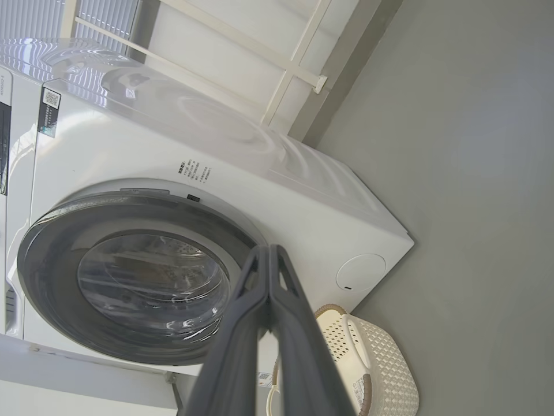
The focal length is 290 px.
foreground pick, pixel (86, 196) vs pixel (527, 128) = pixel (86, 196)
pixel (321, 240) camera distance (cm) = 48.5
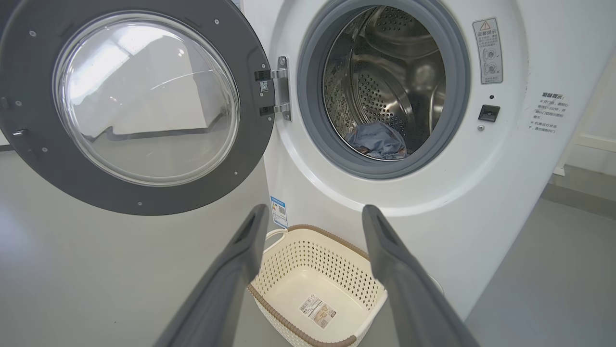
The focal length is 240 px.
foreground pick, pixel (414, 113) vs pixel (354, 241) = pixel (354, 241)
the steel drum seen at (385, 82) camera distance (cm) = 63.8
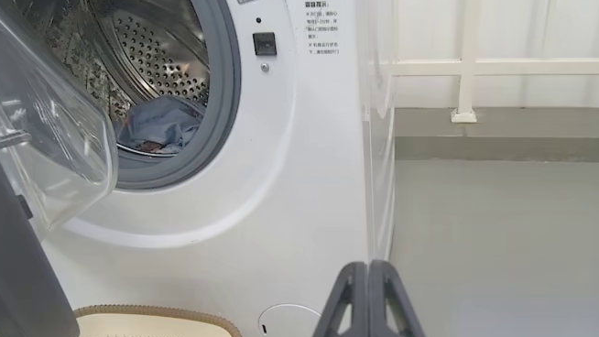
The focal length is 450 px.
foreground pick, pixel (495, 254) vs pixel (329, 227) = pixel (329, 227)
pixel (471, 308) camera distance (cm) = 65.2
